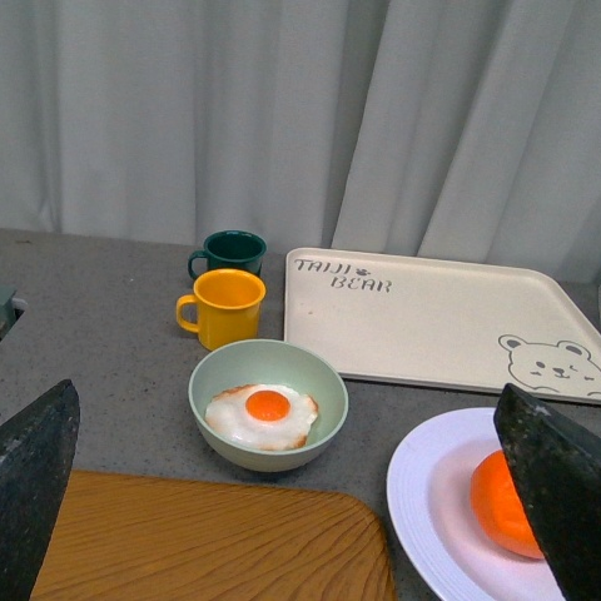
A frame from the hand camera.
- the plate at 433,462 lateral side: right
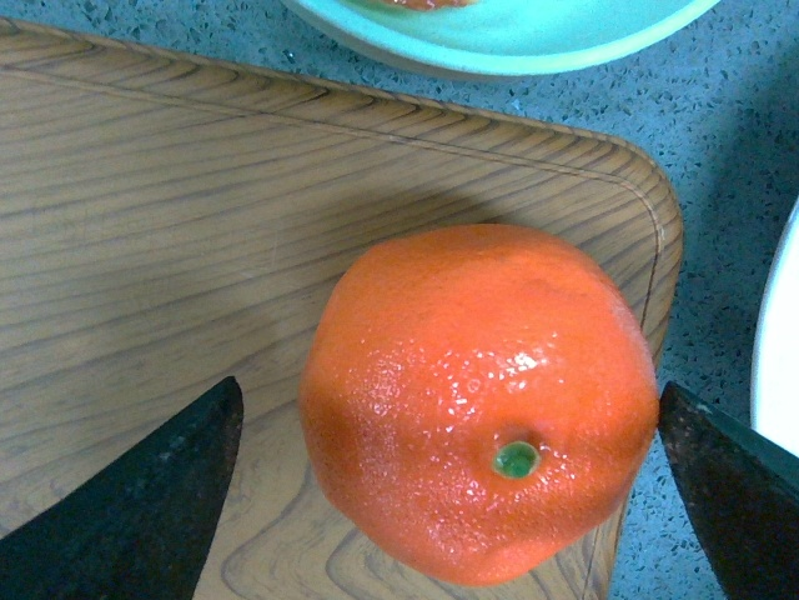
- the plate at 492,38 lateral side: right
